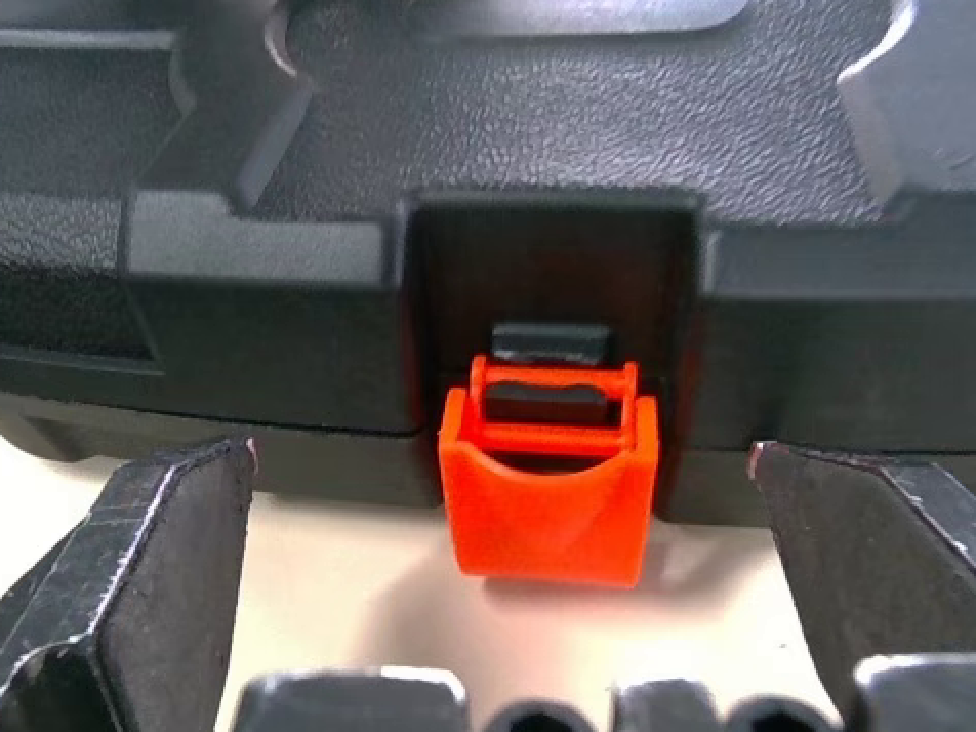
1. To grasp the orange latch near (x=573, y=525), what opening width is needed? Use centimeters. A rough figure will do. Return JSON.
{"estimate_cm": 3}
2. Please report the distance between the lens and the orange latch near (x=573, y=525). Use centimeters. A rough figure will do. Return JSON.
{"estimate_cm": 12}
